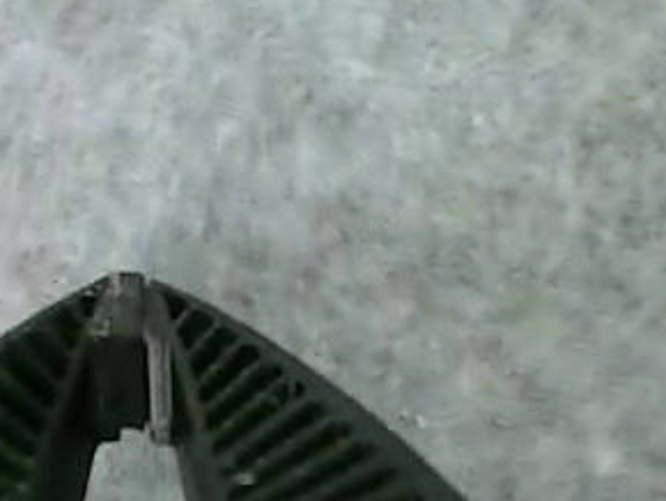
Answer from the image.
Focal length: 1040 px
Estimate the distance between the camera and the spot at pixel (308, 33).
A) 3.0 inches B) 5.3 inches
B)
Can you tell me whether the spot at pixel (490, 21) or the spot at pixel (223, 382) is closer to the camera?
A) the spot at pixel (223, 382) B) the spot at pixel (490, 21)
A)
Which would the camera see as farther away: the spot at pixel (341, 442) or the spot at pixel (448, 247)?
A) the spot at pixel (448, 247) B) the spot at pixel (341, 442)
A)
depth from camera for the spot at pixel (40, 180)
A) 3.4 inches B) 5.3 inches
B)
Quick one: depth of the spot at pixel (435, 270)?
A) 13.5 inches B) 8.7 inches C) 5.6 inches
C)
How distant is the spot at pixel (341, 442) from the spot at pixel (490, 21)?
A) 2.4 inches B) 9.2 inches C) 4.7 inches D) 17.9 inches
A)
